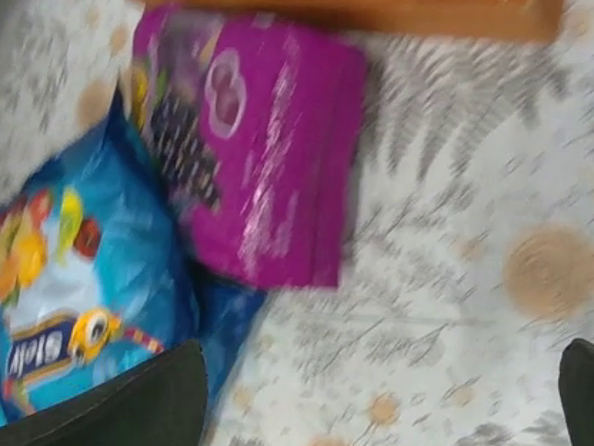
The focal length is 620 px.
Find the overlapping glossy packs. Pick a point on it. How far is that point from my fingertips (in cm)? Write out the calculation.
Where the fingertips would meet: pixel (382, 353), depth ~ 14.9 cm
Overlapping glossy packs: pixel (259, 156), depth ~ 30.4 cm
Forward = object depth - fingertip depth = 30.4 - 14.9 = 15.5 cm
Right of the fingertips ~ -6.2 cm
Down from the fingertips ~ -7.8 cm
Distance = sqrt(forward**2 + right**2 + down**2) = sqrt(15.5**2 + (-6.2)**2 + (-7.8)**2) = 18.4 cm
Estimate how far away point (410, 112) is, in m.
0.338
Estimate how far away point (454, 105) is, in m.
0.325
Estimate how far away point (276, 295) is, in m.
0.382
